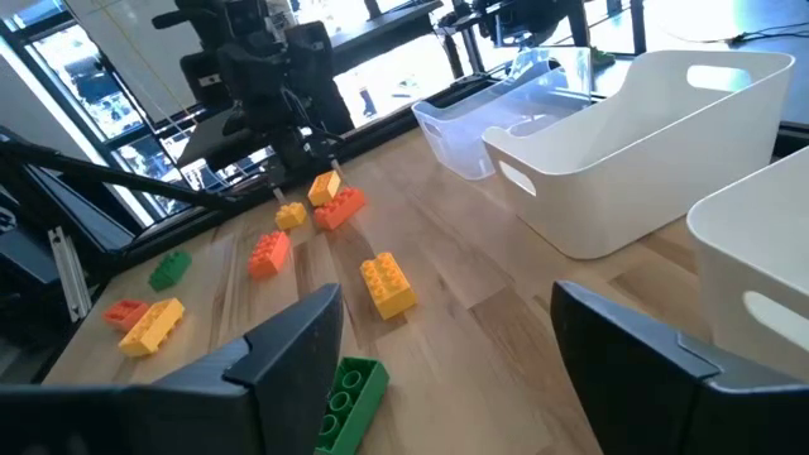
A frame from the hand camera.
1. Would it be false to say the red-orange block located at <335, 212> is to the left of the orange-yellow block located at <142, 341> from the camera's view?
Yes
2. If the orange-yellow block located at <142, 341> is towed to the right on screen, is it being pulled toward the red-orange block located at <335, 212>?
Yes
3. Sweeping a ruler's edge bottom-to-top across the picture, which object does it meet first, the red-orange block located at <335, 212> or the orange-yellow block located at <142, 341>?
The orange-yellow block
